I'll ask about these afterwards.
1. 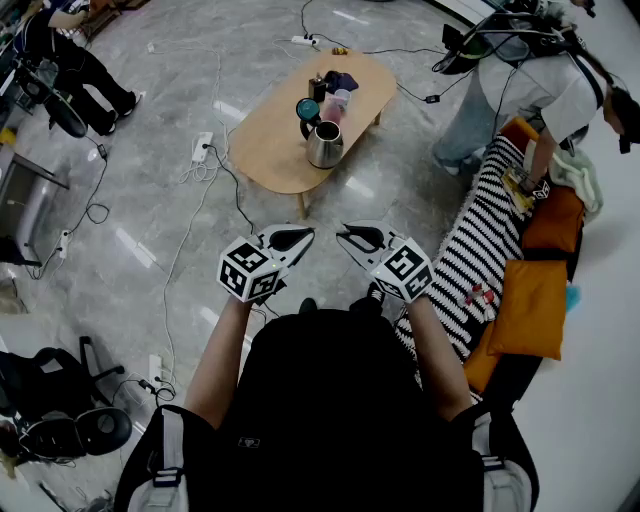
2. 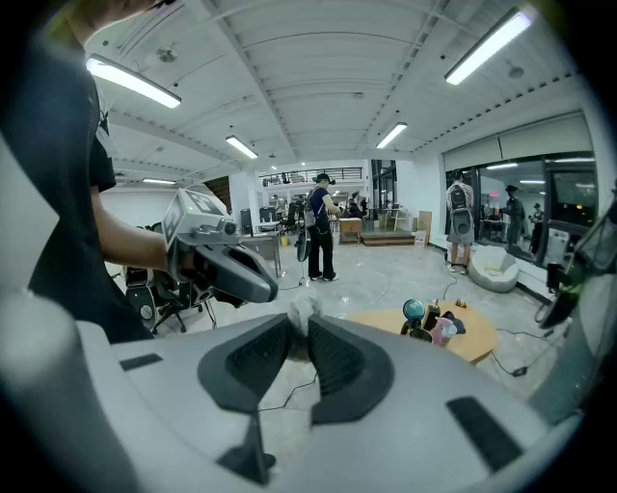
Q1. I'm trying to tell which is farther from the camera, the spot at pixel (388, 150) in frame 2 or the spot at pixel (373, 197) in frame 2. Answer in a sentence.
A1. The spot at pixel (373, 197) in frame 2 is more distant.

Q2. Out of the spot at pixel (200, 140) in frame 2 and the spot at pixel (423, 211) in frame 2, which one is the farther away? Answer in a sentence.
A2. The spot at pixel (423, 211) in frame 2 is the more distant one.

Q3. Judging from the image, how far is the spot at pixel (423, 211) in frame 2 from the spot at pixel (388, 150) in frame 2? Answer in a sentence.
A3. My estimate is 214 cm.

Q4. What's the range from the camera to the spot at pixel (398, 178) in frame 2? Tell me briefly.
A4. Around 444 cm.

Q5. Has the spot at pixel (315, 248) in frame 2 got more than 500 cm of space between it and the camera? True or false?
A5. false

